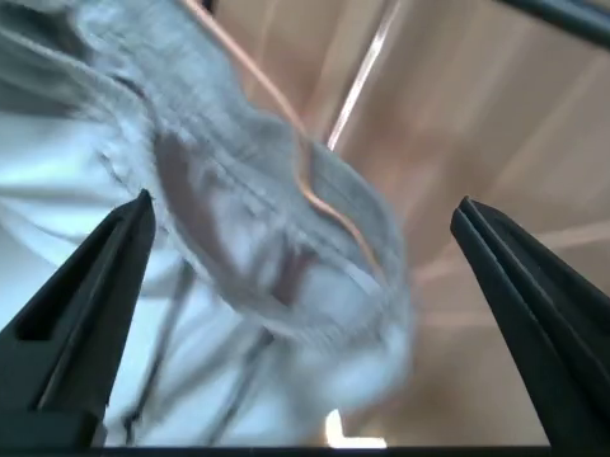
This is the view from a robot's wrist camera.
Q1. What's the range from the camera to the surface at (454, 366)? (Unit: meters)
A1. It's 0.77 meters away.

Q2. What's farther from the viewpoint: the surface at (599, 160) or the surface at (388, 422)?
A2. The surface at (388, 422), it's more distant.

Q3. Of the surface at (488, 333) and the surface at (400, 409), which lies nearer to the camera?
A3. The surface at (488, 333), it seems.

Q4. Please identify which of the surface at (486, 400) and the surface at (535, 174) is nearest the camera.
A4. It looks like the surface at (535, 174) is nearer.

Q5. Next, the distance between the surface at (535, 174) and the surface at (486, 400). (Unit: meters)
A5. Roughly 0.45 meters in a straight line.

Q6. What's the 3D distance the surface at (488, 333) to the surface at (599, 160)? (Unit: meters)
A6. Around 0.33 meters.

